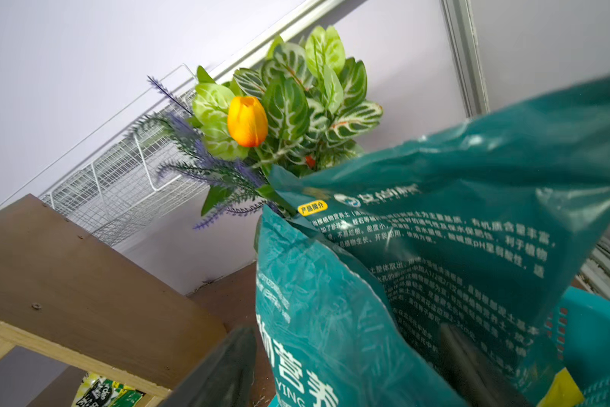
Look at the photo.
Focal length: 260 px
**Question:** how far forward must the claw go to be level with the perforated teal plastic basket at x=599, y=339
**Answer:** roughly 8.1 centimeters

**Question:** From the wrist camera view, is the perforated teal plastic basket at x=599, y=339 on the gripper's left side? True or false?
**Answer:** false

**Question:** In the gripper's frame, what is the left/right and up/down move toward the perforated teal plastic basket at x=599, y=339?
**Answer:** right 21.0 centimeters, then down 10.5 centimeters

